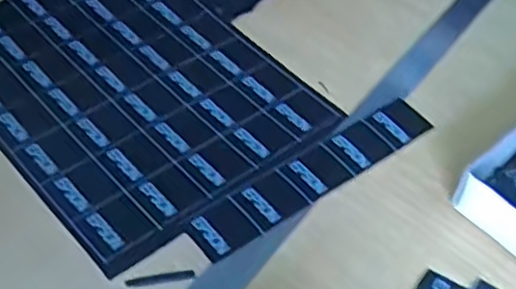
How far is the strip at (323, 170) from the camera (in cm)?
47.2
